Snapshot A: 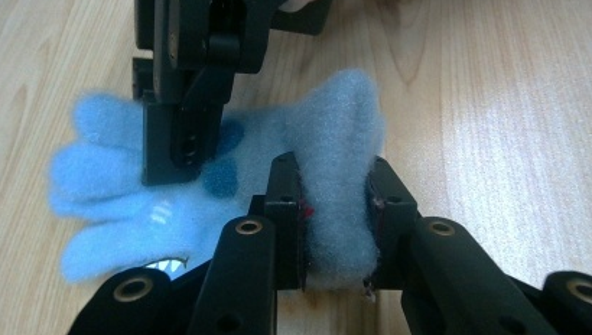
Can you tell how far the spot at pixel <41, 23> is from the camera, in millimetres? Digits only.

218

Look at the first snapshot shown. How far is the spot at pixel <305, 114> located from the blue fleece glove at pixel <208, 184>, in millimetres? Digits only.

40

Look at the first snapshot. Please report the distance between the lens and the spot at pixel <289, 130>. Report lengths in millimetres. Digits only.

102

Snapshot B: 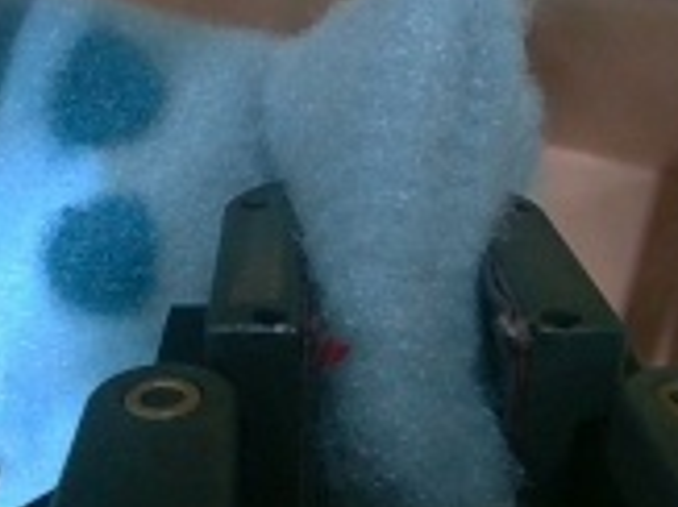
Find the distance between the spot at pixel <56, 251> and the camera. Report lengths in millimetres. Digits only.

102

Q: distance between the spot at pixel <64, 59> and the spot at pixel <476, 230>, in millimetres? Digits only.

52

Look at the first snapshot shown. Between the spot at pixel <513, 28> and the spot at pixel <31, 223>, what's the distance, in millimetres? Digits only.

233

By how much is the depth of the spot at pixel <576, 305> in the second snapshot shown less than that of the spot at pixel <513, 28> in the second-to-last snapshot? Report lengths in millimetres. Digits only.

53

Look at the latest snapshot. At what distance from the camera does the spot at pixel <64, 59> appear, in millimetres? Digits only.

103

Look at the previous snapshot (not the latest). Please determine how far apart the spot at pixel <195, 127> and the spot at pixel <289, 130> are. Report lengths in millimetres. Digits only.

29

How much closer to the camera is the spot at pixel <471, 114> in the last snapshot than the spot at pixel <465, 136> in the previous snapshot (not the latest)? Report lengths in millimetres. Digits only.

27

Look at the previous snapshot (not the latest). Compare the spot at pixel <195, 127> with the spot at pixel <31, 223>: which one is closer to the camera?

spot at pixel <195, 127>

